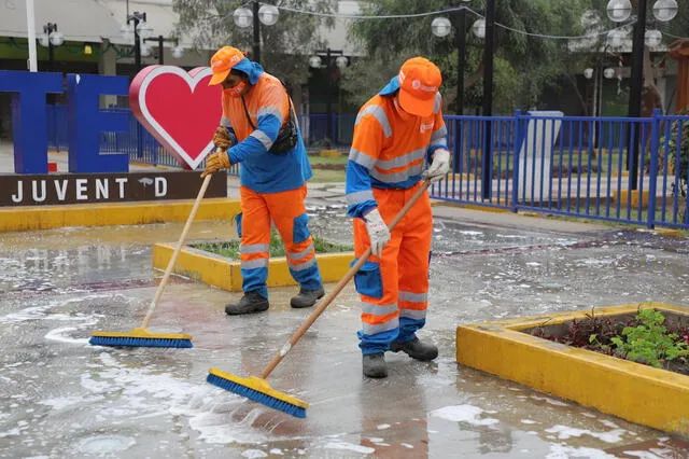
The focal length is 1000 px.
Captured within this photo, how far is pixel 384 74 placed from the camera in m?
28.1

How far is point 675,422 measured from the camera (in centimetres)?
441

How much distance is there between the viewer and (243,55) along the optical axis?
6.70 m

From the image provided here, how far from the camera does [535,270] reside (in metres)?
8.85

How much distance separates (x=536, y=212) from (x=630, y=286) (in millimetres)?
5402

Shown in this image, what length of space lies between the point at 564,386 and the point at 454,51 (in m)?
20.6

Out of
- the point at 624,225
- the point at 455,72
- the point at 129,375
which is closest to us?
the point at 129,375

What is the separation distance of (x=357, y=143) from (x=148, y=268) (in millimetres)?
4128

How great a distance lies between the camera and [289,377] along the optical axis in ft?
17.6

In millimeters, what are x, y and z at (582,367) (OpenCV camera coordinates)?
(1157, 671, 4832)

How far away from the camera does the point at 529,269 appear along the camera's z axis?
8.90 meters

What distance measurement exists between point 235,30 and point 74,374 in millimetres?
24026

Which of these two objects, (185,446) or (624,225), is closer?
(185,446)

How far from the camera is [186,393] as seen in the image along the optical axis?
504 centimetres

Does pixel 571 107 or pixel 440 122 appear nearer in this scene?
pixel 440 122

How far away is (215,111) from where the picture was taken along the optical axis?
1286 cm

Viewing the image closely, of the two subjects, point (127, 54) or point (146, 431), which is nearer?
point (146, 431)

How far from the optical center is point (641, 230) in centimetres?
1174

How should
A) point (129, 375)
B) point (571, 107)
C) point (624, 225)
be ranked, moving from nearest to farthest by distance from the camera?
point (129, 375) < point (624, 225) < point (571, 107)

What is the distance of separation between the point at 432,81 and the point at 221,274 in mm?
3260

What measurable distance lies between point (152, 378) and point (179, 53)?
24294 millimetres

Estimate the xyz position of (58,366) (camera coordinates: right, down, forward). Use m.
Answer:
(-1.59, 0.76, 5.55)

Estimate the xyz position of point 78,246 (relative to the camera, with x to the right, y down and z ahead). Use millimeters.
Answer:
(-2725, 171, 10188)
